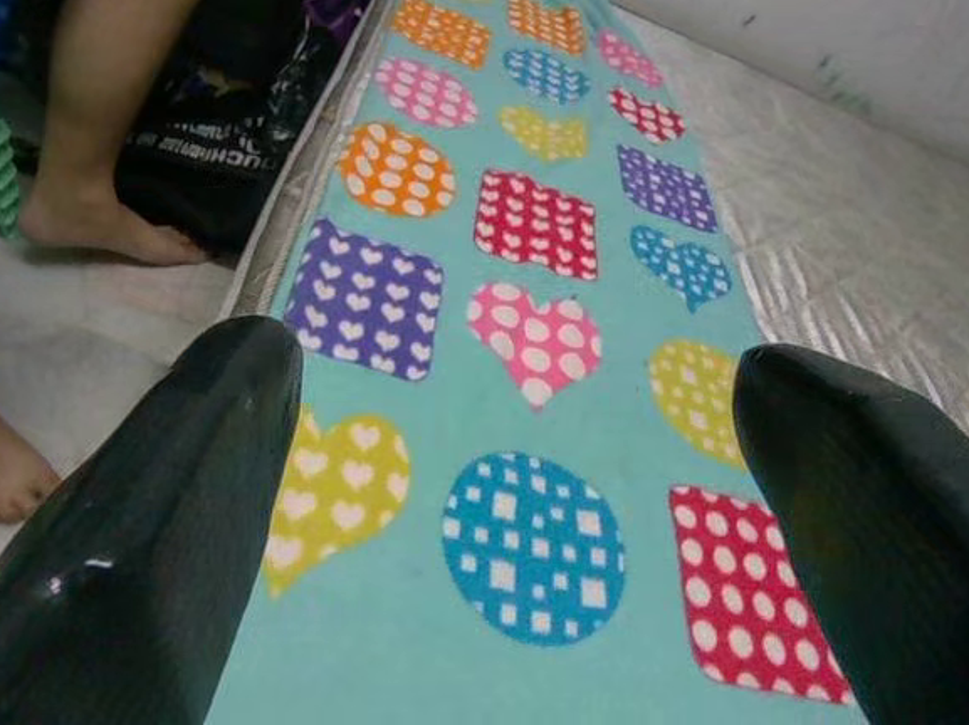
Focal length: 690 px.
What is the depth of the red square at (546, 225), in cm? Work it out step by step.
Actual size: about 12.7 cm
Edges: (479, 207), (596, 239)
Size in the image = sqrt((596 - 479)^2 + (239 - 207)^2) = 121 px
Depth = focal length * actual size / size in the image = 690 * 12.7 / 121 = 72.4 cm
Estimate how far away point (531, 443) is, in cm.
50.2
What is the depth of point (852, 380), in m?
0.08
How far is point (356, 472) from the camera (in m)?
0.43
